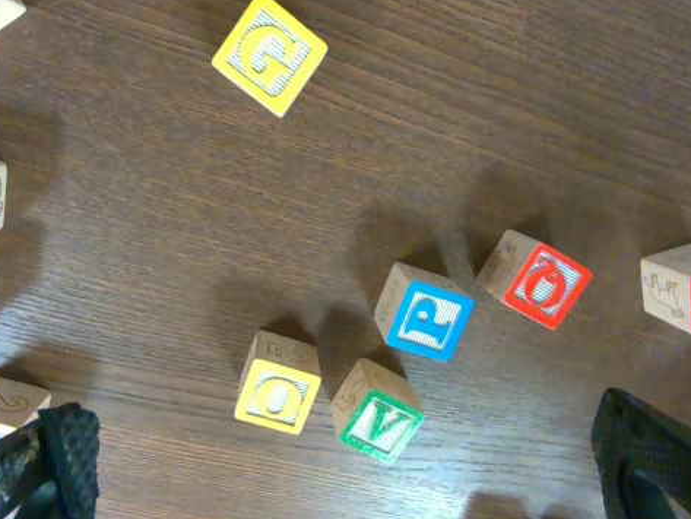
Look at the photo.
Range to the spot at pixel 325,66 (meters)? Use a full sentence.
The z-distance from the camera to the spot at pixel 325,66 is 0.200 meters.
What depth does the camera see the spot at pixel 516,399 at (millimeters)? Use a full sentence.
The spot at pixel 516,399 appears at a camera distance of 253 millimeters.
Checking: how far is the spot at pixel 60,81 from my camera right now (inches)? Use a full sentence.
The camera is separated from the spot at pixel 60,81 by 7.4 inches.
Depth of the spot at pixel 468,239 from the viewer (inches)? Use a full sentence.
Looking through the camera, the spot at pixel 468,239 is about 8.9 inches away.
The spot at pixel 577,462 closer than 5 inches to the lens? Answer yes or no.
no
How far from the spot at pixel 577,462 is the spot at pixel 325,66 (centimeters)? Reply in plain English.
Straight-line distance, the spot at pixel 325,66 to the spot at pixel 577,462: 25.0 centimeters.
